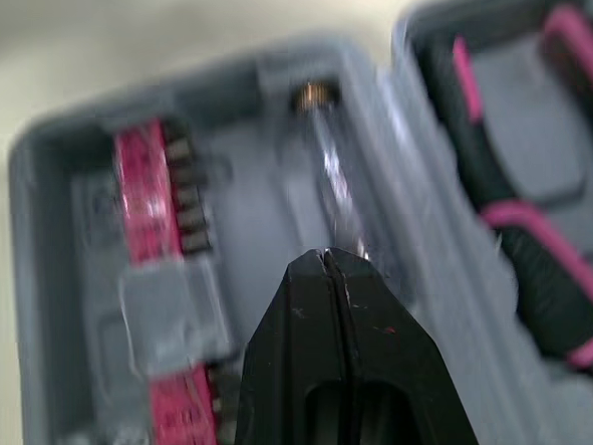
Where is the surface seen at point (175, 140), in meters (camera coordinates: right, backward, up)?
(-0.040, -0.128, 0.027)

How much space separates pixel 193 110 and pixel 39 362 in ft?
0.292

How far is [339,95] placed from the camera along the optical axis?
4.85 inches

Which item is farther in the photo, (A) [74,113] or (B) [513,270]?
(A) [74,113]

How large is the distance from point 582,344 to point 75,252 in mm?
149

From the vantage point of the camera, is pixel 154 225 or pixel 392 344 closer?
pixel 392 344

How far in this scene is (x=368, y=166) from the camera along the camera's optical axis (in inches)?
4.54

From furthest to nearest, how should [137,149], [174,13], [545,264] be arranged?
[174,13], [137,149], [545,264]

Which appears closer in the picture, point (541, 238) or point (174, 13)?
point (541, 238)

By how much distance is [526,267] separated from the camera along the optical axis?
101 millimetres

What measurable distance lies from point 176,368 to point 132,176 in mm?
61

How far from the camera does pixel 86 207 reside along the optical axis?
0.132m

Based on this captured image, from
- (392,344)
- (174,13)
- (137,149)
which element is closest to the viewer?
(392,344)

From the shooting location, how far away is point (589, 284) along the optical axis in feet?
0.319

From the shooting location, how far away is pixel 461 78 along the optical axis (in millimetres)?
118

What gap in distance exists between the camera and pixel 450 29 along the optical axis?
0.407 feet

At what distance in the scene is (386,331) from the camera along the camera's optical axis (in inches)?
2.51

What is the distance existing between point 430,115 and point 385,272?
0.162 ft

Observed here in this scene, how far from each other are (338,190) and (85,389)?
97 mm

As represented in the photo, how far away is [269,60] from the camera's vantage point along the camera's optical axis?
0.124 meters

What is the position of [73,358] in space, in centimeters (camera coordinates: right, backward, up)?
(-6.8, -11.6, -4.1)

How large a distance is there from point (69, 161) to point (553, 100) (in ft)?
0.515

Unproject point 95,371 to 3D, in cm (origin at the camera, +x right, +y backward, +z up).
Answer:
(-6.2, -11.7, -4.6)
